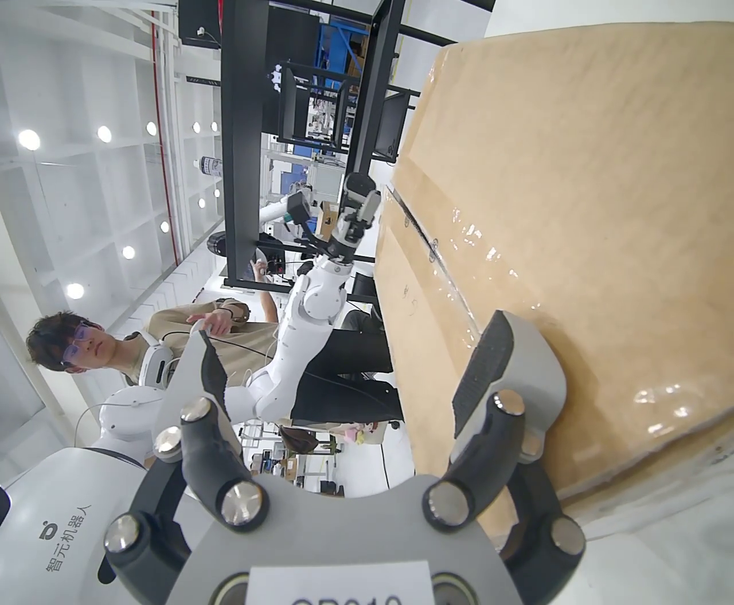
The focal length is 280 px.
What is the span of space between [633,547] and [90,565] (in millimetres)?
526

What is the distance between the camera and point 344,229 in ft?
1.63

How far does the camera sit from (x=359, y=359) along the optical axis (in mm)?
935

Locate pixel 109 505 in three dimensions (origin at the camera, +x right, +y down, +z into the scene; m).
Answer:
(-0.319, 0.260, 0.328)

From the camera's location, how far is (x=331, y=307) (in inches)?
22.98

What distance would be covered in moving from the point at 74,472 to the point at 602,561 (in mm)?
594

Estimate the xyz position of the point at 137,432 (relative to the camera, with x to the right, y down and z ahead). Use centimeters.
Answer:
(-38.5, 22.8, 46.4)

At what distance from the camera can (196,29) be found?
7.937ft

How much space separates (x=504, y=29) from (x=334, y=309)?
1.857 feet

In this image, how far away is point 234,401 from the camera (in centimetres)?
64.9

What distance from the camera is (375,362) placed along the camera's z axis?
0.95 m

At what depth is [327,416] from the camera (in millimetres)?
862

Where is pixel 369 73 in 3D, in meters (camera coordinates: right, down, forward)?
(0.025, -0.691, 0.818)

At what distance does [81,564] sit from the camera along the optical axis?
26.9 cm

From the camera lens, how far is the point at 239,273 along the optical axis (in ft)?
2.67
